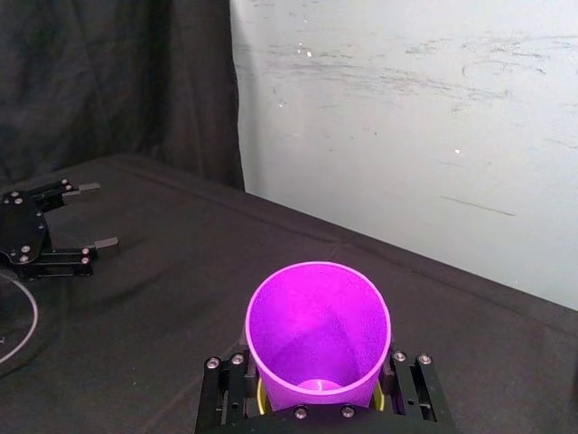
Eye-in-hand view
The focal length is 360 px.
Is the spot at [75, 145] nearer to the point the photo was taken from than the spot at [411, 342]? Answer in JSON.

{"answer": false}

What's the z-distance of the spot at [476, 117] from the camera (cm)? Answer in JSON.

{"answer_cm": 56.0}

what is distance of the spot at [455, 376] to the camera
Give it in cm. Answer in JSON.

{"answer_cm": 28.5}

Camera-wise, the spot at [185, 129] or the spot at [498, 153], which is closer? Answer in JSON.

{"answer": "spot at [498, 153]"}

Please report the distance between the lens and the spot at [119, 355]. Give it in cm. Answer in JSON.

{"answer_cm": 31.3}

